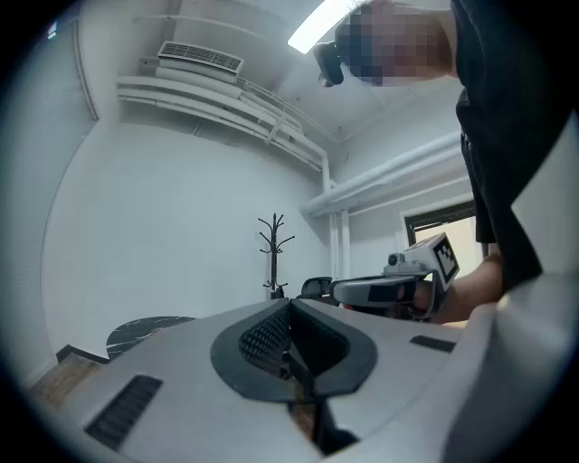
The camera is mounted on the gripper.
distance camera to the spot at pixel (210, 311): 1.1 metres
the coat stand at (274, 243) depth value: 1.3 metres
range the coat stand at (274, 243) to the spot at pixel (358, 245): 1.1 metres
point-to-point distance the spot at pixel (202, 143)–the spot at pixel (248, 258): 1.5 metres
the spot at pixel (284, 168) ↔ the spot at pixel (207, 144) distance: 1.1 metres
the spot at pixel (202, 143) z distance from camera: 1.3 metres
